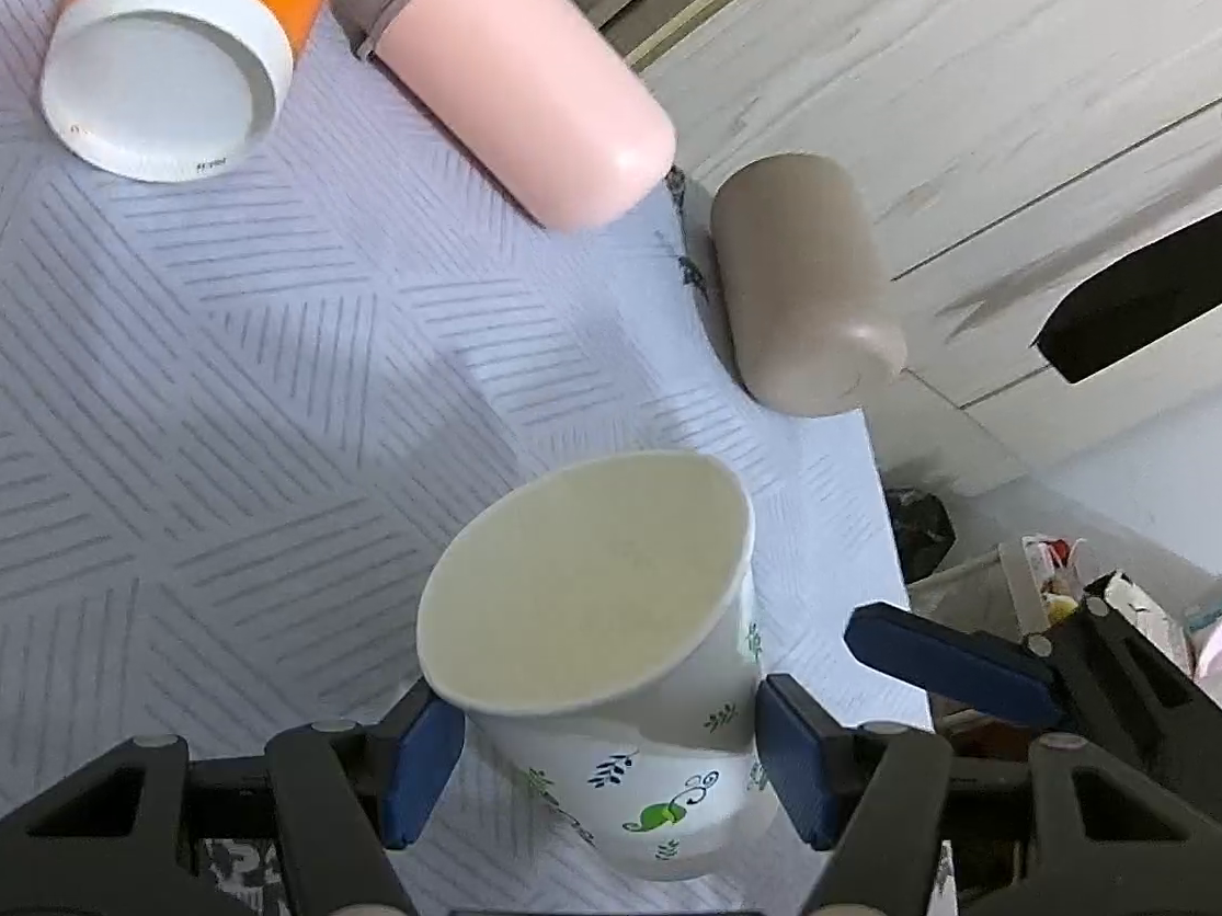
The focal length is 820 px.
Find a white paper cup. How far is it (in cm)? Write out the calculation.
Pixel: (589, 616)
Opposite edges: (432, 685), (760, 657)
Span in pixels = sqrt((760 - 432)^2 + (685 - 657)^2) = 329 px
True span: about 5.6 cm
Distance = focal length * true span / span in pixels = 820 * 5.6 / 329 = 14.0 cm
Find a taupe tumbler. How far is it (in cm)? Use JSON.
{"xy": [801, 270], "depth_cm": 33.1}
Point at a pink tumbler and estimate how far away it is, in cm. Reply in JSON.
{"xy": [467, 22], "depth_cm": 23.4}
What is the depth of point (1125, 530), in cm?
127.1
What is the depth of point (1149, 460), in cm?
126.2
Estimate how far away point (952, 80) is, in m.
0.586
